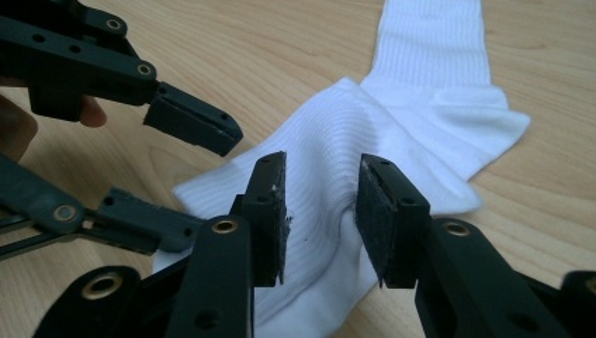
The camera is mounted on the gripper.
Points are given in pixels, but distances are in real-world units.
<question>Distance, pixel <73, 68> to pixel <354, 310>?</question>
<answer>I get 5.4 in.</answer>
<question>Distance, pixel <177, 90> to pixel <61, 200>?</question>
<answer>I get 2.5 in.</answer>
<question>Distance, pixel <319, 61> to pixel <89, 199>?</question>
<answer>I get 6.6 in.</answer>
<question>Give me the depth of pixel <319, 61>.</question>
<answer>I'd estimate 8.6 in.</answer>
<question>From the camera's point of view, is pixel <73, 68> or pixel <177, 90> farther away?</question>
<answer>Pixel <177, 90>, by depth.</answer>
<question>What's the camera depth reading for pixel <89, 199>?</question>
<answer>Roughly 6.5 in from the viewpoint.</answer>
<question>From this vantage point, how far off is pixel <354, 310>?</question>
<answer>Roughly 4.6 in from the viewpoint.</answer>
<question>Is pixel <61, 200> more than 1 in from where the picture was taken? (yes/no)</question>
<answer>yes</answer>
